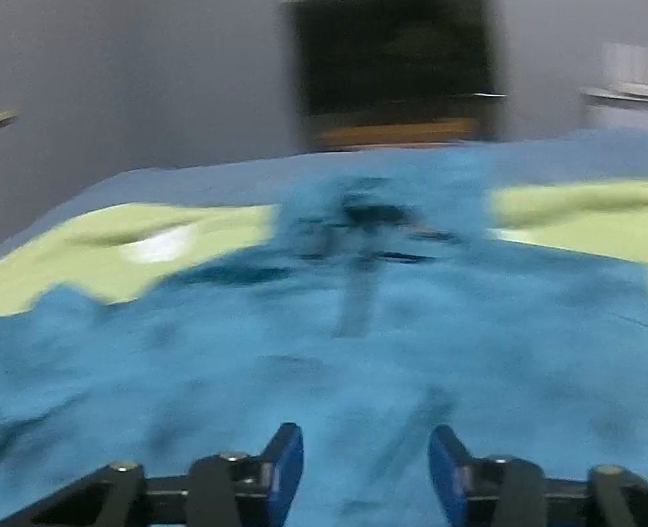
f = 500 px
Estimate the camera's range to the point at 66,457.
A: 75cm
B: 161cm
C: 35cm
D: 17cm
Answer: C
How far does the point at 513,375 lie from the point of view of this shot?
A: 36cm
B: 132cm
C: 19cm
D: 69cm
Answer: A
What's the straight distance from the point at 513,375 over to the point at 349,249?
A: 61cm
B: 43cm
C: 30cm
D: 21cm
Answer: C
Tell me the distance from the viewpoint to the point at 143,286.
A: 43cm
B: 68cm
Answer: B
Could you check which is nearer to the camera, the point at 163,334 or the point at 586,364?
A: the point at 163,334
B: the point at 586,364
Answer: B
